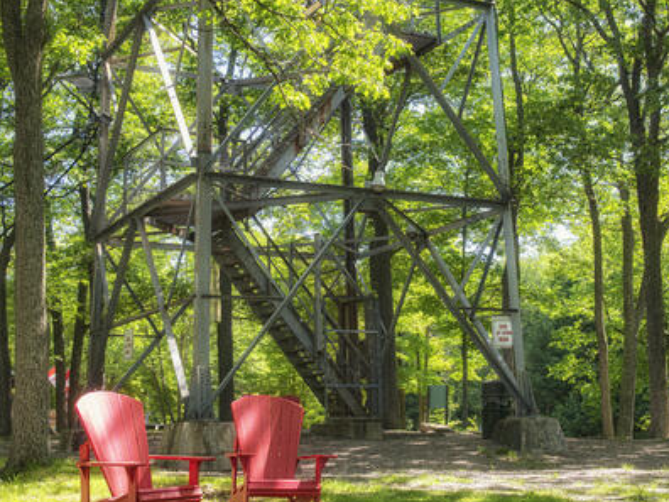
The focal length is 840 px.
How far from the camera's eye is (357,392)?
19.0 meters

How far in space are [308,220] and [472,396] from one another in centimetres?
2486

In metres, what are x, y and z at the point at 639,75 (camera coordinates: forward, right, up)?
(18.85, 6.79, 3.91)

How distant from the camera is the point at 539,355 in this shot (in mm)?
36555

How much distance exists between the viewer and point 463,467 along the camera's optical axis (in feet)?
38.4

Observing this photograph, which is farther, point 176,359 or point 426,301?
point 426,301

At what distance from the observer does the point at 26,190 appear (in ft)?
34.7

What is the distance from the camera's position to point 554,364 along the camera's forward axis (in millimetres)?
33992

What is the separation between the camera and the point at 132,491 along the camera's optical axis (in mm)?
5833

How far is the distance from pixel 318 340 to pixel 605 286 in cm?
1660

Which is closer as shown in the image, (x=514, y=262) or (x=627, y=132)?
(x=514, y=262)

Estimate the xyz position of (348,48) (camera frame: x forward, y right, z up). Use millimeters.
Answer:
(9940, 168, 2382)

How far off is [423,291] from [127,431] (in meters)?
19.2

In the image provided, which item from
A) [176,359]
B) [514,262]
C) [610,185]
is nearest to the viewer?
[176,359]

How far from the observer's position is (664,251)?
29.9 meters

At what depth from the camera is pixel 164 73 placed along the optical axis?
39.9 feet

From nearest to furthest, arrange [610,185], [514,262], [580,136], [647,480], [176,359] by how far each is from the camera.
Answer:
[647,480] → [176,359] → [514,262] → [580,136] → [610,185]

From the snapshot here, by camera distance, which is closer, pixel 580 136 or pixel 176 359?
pixel 176 359

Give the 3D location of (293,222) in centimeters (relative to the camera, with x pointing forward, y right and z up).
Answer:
(2540, -125, 86)

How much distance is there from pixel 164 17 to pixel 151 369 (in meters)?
19.0

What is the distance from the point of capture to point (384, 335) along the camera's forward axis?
1952cm

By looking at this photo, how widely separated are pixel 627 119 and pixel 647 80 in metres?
0.94

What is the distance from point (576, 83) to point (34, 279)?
1206cm
